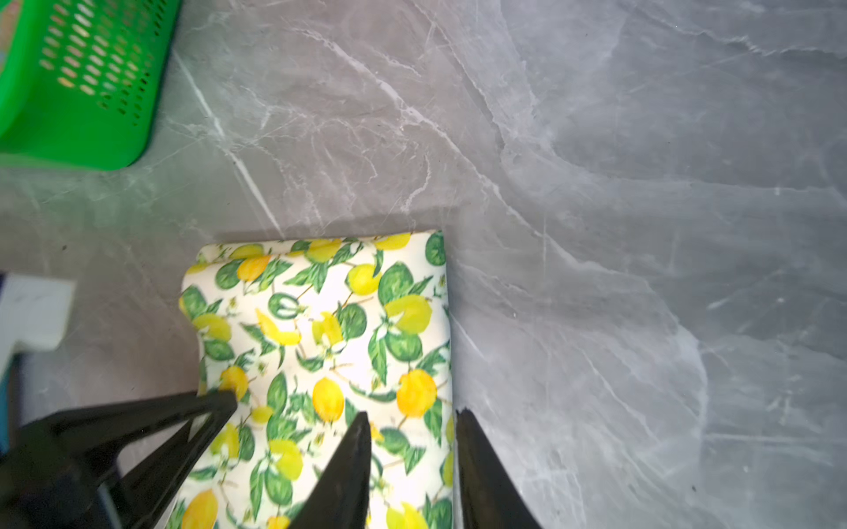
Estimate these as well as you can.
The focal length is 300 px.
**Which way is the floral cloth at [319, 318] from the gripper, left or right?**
Pretty sure it's left.

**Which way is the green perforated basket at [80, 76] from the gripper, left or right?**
Pretty sure it's left.

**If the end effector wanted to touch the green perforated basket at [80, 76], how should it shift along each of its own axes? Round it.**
It's 9 in to the left, 4 in up and 7 in forward in the gripper's frame.

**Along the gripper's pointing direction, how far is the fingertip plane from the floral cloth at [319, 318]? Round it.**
Approx. 3 in.

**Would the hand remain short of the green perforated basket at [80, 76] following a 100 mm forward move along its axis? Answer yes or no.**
yes

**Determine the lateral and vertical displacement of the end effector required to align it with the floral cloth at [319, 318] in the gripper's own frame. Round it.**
The sideways and vertical offset from the gripper's axis to the floral cloth at [319, 318] is 2 in to the left and 1 in down.

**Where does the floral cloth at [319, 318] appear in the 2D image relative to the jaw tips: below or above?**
In the 2D image, the floral cloth at [319, 318] is above the jaw tips.

